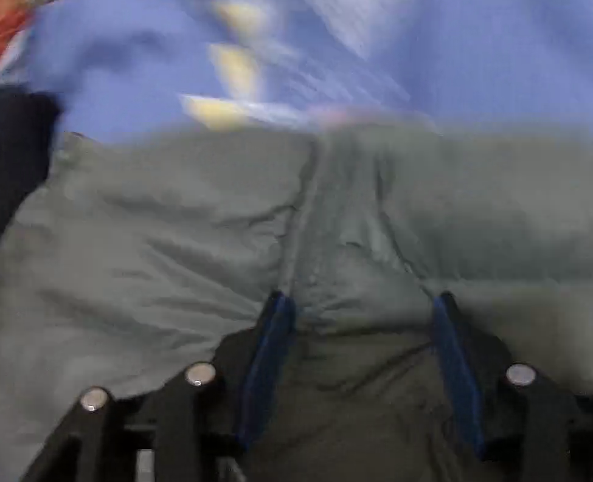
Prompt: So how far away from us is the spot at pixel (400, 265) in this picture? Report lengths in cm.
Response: approx. 13.8 centimetres

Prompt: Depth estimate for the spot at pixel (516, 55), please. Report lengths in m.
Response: approx. 0.165 metres

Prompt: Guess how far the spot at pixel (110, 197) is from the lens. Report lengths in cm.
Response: approx. 17.3 centimetres

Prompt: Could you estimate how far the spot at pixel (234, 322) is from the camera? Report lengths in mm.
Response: approx. 144 millimetres

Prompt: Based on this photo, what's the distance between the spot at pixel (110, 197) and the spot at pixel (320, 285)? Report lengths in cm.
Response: approx. 11.6 centimetres

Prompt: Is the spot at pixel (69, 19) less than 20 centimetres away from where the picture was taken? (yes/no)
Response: no

